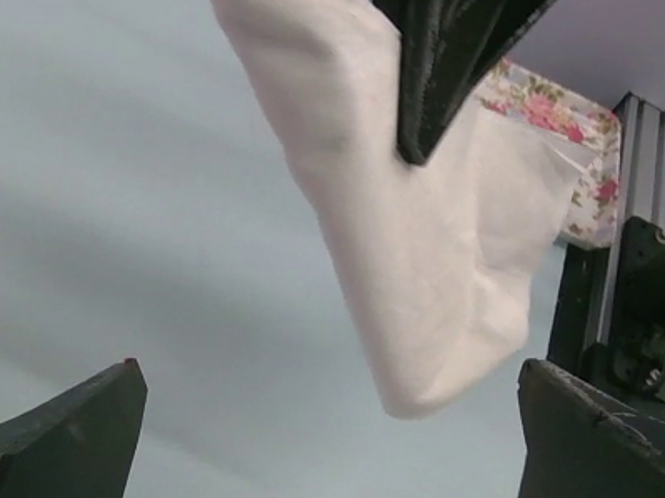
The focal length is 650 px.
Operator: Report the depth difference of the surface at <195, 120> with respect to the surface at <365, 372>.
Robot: 9 cm
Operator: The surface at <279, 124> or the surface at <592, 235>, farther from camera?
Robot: the surface at <592, 235>
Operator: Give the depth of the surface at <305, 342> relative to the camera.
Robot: 46 cm
